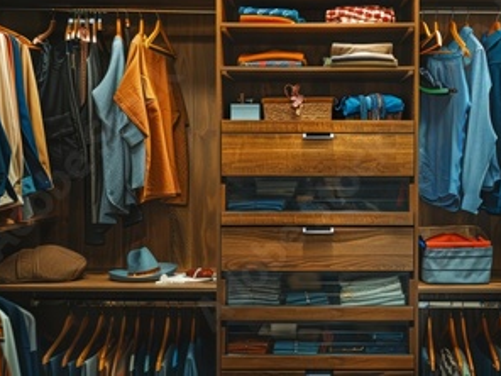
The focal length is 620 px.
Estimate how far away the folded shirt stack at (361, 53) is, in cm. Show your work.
Edge pixels: (324, 62), (398, 62)
Actual span ≈ 29.6 cm
Apparent span = 398 − 324 = 74 px
Depth = focal length × actual span ÷ apparent span = 620 × 29.6 ÷ 74 = 248.0 cm
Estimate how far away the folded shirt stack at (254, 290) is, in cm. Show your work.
Edge pixels: (226, 288), (282, 289)
Actual span ≈ 22.7 cm
Apparent span = √((282 − 226)² + (289 − 288)²) = 56 px
Depth = focal length × actual span ÷ apparent span = 620 × 22.7 ÷ 56 = 251.3 cm
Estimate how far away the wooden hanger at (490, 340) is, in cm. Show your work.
Edge pixels: (482, 315), (498, 371)
Actual span ≈ 24.6 cm
Apparent span = √((498 − 482)² + (371 − 315)²) = 58 px
Depth = focal length × actual span ÷ apparent span = 620 × 24.6 ÷ 58 = 263.0 cm
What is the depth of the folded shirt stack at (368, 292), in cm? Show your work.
Edge pixels: (339, 294), (405, 293)
Actual span ≈ 26.8 cm
Apparent span = √((405 − 339)² + (294 − 293)²) = 66 px
Depth = focal length × actual span ÷ apparent span = 620 × 26.8 ÷ 66 = 251.8 cm
